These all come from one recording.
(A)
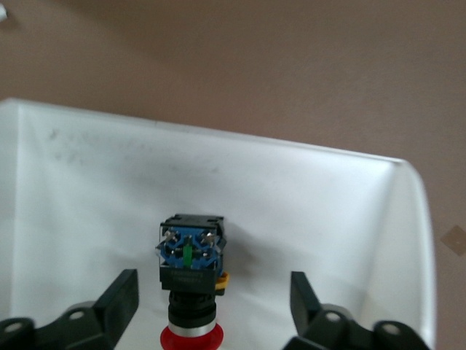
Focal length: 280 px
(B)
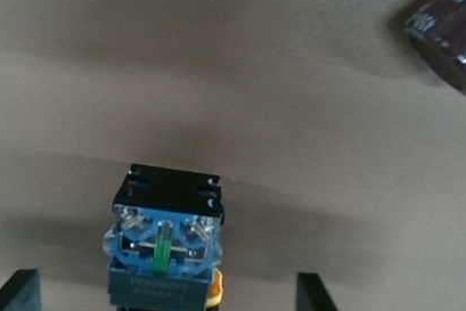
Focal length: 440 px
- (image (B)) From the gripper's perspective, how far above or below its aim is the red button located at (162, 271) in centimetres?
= up: 1.8
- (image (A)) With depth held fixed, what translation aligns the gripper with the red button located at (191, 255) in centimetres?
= left: 1.4, up: 1.5
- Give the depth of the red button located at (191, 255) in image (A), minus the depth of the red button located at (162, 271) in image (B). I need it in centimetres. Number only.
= 2.7
